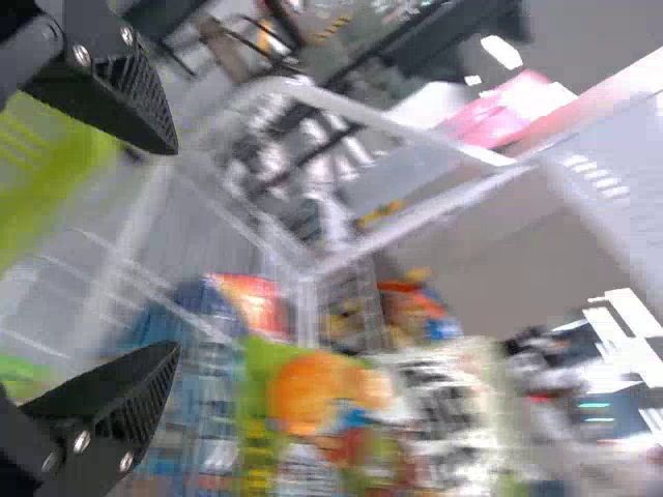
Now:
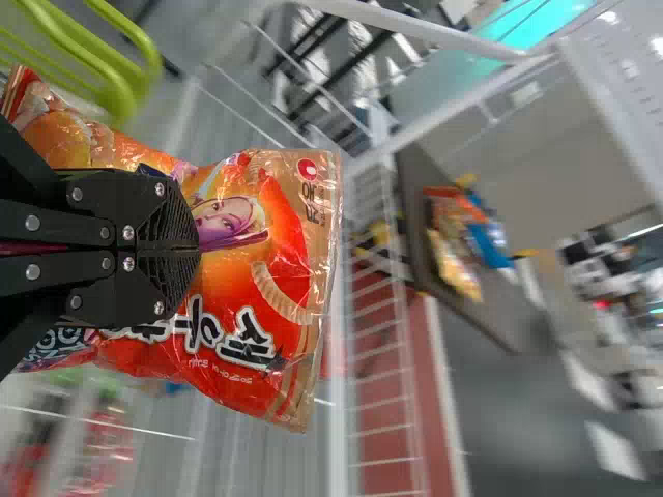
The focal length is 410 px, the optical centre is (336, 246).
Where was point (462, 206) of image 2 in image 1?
[419, 302]
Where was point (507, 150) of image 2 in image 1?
[455, 248]
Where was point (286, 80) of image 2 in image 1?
[243, 167]
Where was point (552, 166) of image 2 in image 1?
[497, 265]
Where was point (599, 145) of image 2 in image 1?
[537, 248]
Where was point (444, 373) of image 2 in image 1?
hidden
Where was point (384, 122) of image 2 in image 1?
[340, 216]
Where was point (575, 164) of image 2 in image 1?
[517, 264]
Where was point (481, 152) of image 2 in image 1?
[431, 249]
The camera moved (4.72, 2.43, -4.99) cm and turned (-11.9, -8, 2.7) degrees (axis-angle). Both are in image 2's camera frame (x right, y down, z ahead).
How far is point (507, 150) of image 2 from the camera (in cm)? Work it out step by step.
Match in image 1: (455, 248)
Lens distortion: small
Without the rotation = (455, 248) rotated by (11.9, 8, -2.7) degrees = (522, 152)
Disparity in x = 522 - 507 = 15 px
Pixels from centre = 522 - 336 = 186 px
Depth = (focal length × move right - pixels from centre × move ahead) / disparity = (410 × 4.72 - 186 × (-4.99)) / 15 = (1935.2 - (-928.14)) / 15 = 2863.34 / 15 = 190.9 cm
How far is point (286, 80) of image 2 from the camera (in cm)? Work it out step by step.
Match in image 1: (243, 167)
Lens distortion: small
Without the rotation = (243, 167) rotated by (11.9, 8, -2.7) degrees = (292, 80)
Disparity in x = 292 - 286 = 6 px, too small to triangulate
Depth ≈ 262.0 cm
